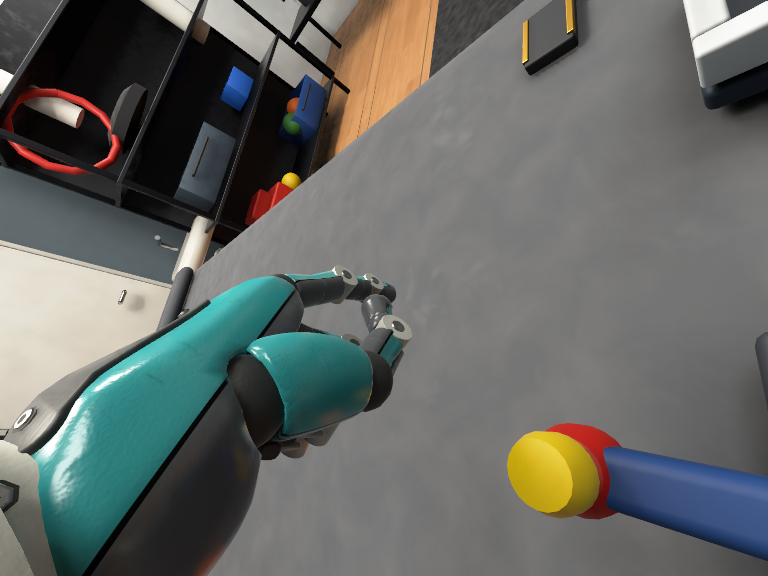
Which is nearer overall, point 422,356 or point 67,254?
point 422,356

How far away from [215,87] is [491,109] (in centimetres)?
317.9

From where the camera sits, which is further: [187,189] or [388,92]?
[388,92]

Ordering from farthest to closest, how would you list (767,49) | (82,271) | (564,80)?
(82,271) > (564,80) > (767,49)

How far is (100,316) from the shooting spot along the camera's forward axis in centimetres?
224.0

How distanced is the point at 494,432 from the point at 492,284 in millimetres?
101

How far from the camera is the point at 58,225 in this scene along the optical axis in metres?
2.219

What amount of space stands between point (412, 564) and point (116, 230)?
3.100m

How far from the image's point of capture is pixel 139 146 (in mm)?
1894

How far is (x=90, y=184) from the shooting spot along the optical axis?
2.032 metres

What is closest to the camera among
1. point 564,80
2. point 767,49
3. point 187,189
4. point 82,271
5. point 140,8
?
point 767,49

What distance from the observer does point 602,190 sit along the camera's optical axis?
0.195m

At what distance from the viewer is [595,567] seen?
5.80 inches

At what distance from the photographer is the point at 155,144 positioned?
7.544 ft

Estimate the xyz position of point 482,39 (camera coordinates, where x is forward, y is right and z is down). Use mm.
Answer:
(339, 106, -268)

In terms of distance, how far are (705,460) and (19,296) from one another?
10.116 feet

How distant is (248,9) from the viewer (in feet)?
8.106

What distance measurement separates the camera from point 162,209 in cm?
227.4

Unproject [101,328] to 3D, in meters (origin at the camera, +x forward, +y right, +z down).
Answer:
(2.235, -2.006, 0.288)

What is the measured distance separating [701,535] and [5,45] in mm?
3288

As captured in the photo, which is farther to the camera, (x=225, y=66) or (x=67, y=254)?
(x=225, y=66)

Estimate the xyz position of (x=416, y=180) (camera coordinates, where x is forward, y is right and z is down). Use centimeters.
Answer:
(34.6, 3.6, -11.8)

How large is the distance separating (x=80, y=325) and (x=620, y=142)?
3.001 m
